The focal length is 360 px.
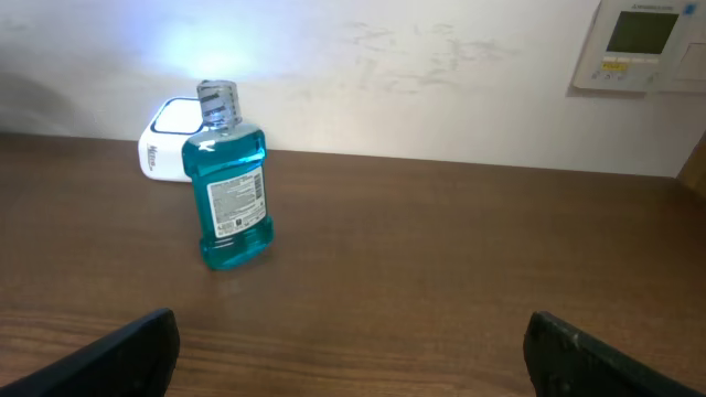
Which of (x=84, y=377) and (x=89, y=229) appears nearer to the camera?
(x=84, y=377)

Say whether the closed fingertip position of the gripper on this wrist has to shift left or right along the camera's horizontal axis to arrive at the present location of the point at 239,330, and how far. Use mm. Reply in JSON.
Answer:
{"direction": "left", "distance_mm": 91}

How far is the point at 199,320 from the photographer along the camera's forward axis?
0.301 m

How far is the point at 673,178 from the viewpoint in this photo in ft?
2.113

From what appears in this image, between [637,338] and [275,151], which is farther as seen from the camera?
[275,151]

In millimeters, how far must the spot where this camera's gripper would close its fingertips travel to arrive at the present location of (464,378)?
219

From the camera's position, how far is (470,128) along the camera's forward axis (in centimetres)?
61.5

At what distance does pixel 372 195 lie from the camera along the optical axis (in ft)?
1.676

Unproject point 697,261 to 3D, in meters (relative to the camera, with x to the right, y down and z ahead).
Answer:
(0.408, 0.076, 0.417)

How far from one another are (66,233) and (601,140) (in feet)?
2.624

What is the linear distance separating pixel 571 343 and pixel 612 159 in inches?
27.95

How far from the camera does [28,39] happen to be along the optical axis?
22.17 inches

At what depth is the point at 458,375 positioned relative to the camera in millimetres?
270

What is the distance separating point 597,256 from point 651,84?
0.354m

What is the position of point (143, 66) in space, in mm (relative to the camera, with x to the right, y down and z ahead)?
(-335, -213, 578)

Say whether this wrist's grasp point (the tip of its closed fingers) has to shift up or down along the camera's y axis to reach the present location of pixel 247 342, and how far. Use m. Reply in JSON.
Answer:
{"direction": "down", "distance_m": 0.082}

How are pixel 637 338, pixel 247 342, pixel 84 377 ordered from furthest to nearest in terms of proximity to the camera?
1. pixel 637 338
2. pixel 247 342
3. pixel 84 377

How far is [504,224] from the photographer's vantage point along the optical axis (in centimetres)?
46.3

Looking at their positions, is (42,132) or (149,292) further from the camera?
(42,132)

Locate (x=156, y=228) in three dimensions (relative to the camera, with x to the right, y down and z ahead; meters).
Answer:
(-0.224, 0.037, 0.411)

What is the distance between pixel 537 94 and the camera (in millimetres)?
585

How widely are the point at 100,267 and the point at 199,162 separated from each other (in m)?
0.164

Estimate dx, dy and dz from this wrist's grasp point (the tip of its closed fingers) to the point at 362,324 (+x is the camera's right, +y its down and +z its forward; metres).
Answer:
(0.011, 0.075, 0.213)

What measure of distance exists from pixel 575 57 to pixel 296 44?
43.8 centimetres

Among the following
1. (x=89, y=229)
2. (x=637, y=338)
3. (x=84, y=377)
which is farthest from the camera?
(x=89, y=229)

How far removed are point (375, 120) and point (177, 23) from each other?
1.131ft

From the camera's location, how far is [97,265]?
0.353 meters
